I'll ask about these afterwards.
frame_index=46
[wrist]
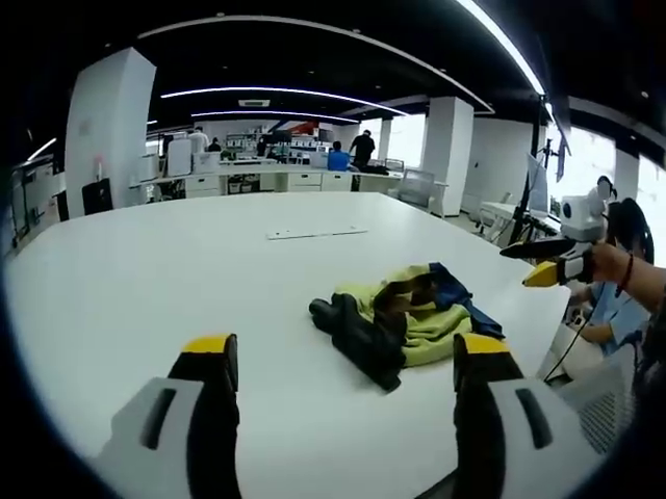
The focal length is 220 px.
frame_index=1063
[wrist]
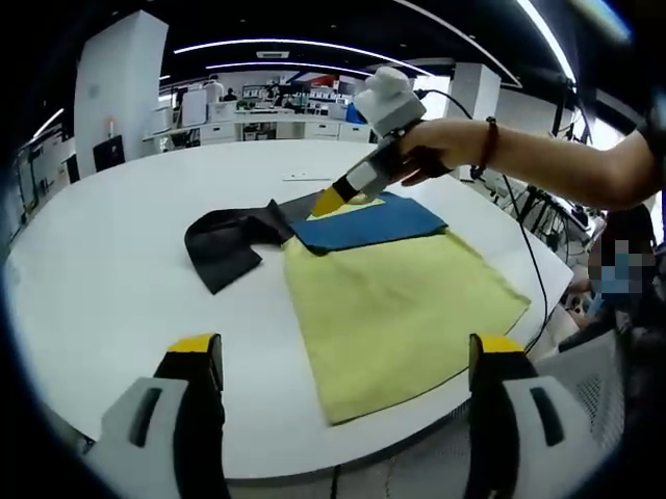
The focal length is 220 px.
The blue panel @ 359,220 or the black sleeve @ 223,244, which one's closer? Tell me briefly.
The closer one is the black sleeve.
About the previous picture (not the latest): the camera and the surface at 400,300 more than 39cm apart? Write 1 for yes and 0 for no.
0
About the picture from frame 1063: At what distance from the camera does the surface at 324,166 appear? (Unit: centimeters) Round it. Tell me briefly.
68cm, roughly.
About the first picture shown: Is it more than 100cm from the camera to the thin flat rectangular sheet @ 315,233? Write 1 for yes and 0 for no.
0
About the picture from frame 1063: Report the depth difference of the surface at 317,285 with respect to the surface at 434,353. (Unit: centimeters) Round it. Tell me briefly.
Close to 6cm.
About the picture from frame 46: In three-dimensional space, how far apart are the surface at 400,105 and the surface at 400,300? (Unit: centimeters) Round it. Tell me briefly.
About 640cm apart.
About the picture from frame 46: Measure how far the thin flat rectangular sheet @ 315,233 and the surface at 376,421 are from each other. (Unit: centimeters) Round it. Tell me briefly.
Roughly 50cm.
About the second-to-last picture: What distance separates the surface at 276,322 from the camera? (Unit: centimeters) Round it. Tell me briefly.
About 28cm from the camera.
